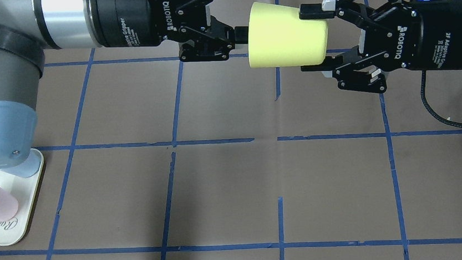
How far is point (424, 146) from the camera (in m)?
0.858
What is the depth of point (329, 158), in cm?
85.9
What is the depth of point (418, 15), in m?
0.401
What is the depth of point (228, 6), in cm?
105.3
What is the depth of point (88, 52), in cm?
101.1
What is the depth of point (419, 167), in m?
0.838
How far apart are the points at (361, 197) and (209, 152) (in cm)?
34.7
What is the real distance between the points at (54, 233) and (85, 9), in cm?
62.4
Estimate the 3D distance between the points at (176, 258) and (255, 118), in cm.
35.2
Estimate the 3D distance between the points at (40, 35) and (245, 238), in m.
0.543
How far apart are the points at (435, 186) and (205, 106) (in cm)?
54.9
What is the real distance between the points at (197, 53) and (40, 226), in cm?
61.9
